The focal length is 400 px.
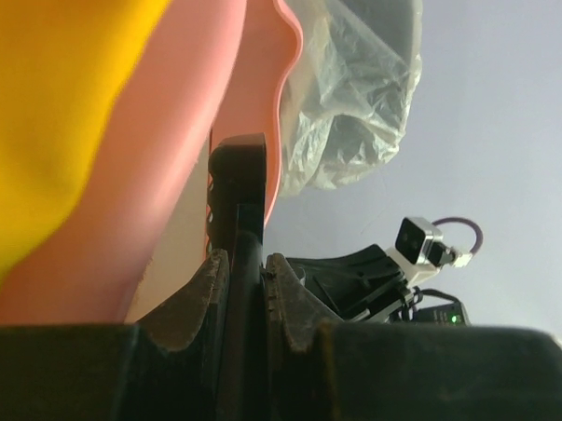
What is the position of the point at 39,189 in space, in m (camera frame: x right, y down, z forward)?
(-0.040, -0.003, 0.064)

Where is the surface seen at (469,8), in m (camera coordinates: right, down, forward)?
(0.371, -0.400, 0.819)

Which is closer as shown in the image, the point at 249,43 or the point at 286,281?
the point at 286,281

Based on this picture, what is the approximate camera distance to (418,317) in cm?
45.6

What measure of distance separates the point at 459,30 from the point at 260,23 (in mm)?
660

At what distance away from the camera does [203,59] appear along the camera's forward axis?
0.340 ft

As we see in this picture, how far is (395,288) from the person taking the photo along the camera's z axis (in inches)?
16.46

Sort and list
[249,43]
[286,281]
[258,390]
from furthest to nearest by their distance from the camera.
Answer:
[249,43], [286,281], [258,390]

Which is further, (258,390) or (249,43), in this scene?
(249,43)

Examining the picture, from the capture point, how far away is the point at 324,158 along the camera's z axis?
41.1 centimetres

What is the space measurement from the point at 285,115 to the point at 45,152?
30.6cm

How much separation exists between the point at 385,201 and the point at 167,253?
64.9 cm

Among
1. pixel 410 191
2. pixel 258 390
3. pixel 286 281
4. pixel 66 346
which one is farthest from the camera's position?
pixel 410 191

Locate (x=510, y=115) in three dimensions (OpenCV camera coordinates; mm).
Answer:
(471, -197, 861)

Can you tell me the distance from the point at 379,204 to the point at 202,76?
840 mm

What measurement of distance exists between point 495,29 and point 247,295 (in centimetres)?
91.9

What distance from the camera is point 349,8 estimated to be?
36.4 cm

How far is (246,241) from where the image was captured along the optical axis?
0.520 feet

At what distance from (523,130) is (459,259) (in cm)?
58.0

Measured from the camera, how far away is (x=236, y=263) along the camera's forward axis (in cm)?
13.4

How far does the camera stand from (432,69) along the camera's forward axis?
846 millimetres

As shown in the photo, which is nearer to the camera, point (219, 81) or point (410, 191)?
point (219, 81)

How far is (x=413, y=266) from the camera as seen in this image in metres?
0.437
